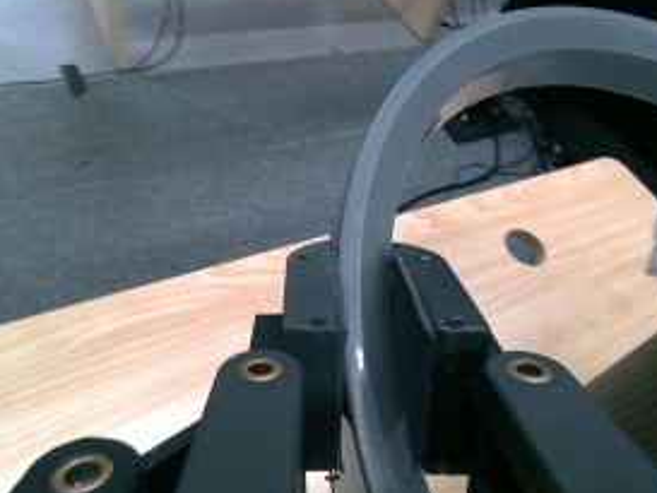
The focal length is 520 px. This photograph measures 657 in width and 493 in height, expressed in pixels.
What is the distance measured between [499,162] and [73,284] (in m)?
1.32

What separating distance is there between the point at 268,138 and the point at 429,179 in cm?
50.3

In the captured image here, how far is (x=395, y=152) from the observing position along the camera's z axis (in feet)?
0.39

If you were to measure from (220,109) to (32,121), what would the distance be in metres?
0.52

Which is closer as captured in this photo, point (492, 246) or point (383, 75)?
point (492, 246)

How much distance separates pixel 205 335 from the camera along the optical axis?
0.44 metres

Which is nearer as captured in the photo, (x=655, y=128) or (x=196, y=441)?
(x=196, y=441)

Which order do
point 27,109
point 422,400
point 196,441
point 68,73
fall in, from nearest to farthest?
point 196,441 < point 422,400 < point 27,109 < point 68,73

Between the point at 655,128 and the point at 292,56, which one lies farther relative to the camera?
the point at 292,56

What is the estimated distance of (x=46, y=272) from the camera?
115.0cm

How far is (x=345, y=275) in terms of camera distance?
97 mm

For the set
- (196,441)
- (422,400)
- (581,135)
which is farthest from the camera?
(581,135)

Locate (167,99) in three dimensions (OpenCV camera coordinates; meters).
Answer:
(-0.486, -0.441, 1.567)

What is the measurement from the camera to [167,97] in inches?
61.87

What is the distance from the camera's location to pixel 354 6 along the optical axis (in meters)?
2.13

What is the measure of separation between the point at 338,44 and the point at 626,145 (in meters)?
1.03

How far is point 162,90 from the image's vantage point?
1.58 meters

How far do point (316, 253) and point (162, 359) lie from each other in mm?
358

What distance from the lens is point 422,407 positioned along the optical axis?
0.260 ft

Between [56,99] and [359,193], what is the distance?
5.298 ft

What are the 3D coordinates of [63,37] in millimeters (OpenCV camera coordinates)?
(-835, -660, 1629)

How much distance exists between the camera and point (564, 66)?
0.567 feet

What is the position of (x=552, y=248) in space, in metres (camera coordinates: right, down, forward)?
(0.256, 0.003, 0.603)
